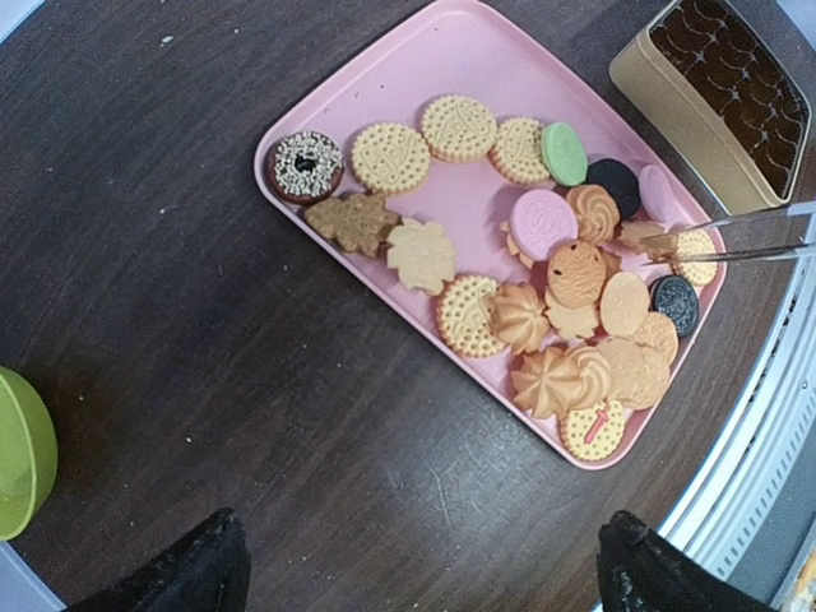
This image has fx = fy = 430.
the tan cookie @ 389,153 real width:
4.6 cm
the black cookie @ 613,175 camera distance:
26.7 cm
